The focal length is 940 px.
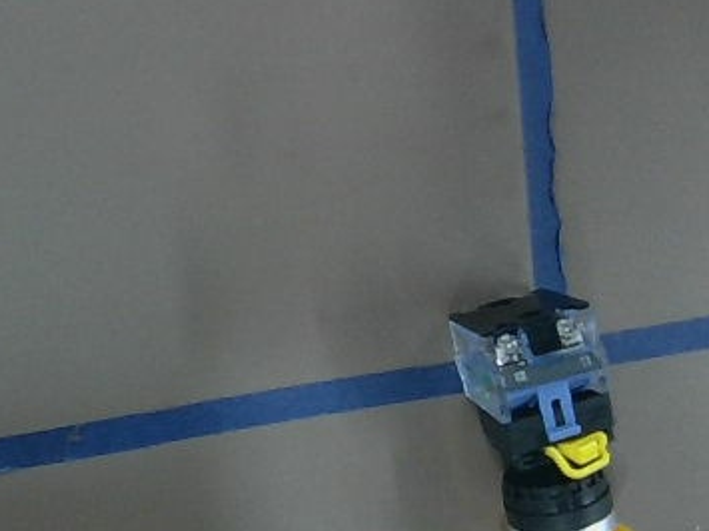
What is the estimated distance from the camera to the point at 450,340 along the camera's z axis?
270mm

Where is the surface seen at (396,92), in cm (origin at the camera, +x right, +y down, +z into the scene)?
(1.1, -4.7, 26.1)

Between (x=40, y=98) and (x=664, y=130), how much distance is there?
173 millimetres

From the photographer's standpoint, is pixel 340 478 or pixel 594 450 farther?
pixel 340 478

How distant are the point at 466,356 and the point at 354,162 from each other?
61 millimetres

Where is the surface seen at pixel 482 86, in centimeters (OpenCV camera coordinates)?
(3.5, -4.9, 26.5)

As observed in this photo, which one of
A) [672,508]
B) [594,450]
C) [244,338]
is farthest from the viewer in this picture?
[672,508]

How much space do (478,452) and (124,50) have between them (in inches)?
5.90

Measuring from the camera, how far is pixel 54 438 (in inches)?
9.91

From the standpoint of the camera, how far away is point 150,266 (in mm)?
253

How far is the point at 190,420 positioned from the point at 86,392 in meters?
0.030

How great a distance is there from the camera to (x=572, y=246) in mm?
274

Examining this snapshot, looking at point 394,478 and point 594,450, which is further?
point 394,478

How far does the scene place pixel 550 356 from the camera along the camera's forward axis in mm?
238

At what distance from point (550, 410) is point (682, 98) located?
102 millimetres

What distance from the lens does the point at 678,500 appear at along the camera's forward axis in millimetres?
288

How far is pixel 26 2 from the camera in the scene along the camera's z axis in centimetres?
24.1

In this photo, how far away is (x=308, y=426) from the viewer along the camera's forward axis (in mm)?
265

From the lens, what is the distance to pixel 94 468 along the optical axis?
0.835ft

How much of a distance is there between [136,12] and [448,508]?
0.164 m

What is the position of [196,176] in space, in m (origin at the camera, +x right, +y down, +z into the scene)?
(-0.043, -0.024, 0.253)

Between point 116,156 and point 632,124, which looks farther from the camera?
point 632,124

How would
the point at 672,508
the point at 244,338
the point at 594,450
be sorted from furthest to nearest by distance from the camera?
1. the point at 672,508
2. the point at 244,338
3. the point at 594,450
